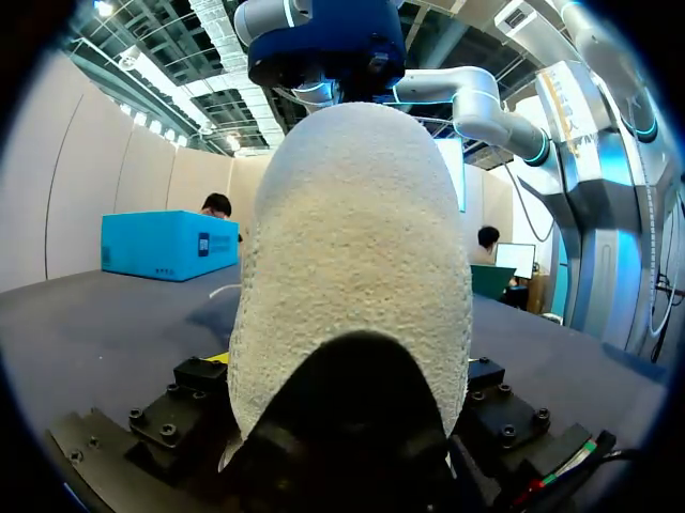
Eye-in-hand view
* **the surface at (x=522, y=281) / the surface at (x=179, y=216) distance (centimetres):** 279.7
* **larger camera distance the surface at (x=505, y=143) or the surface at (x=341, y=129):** surface at (x=505, y=143)
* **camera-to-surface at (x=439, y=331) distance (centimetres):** 6.1
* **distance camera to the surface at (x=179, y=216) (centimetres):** 34.9
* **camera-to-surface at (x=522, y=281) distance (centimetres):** 188.9
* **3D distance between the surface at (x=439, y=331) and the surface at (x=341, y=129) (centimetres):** 8.0
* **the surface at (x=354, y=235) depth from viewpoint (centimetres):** 6.5
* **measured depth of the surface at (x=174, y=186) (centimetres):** 193.8
